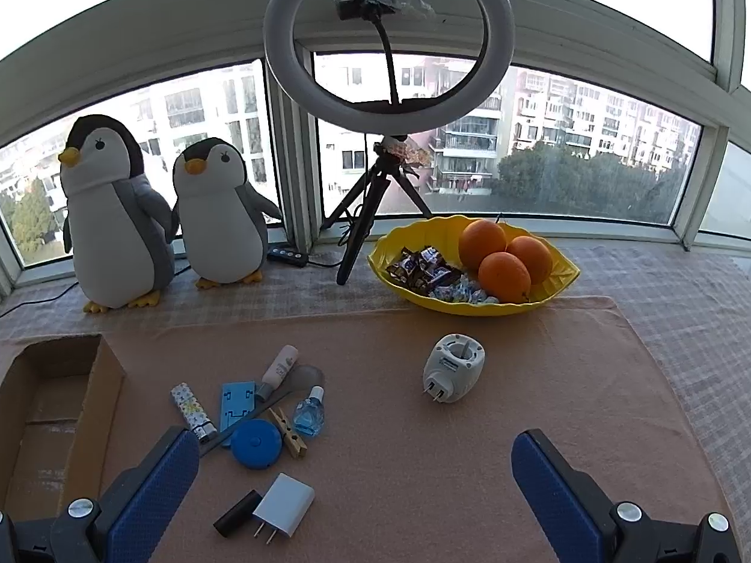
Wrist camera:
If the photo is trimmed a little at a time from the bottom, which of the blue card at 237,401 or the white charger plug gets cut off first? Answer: The white charger plug
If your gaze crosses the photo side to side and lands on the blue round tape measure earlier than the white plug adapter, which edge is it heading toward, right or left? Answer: Right
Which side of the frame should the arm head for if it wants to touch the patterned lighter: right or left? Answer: Left
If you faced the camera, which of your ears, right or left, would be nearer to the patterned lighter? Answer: Right
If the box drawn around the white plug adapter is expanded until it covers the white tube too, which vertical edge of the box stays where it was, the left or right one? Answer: Right
